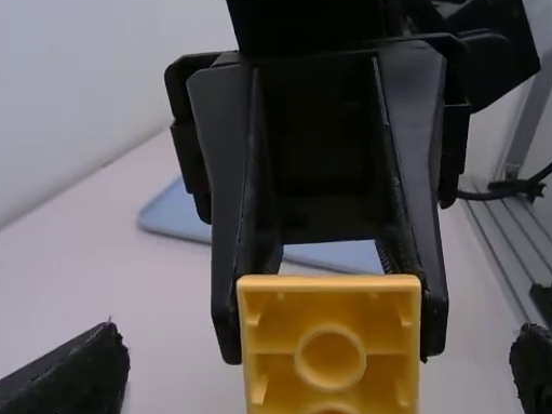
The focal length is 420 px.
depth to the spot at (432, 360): 43.9 cm.
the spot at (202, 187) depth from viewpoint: 15.3 cm.
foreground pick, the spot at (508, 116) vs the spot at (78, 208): The spot at (78, 208).
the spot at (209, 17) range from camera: 91.1 cm.
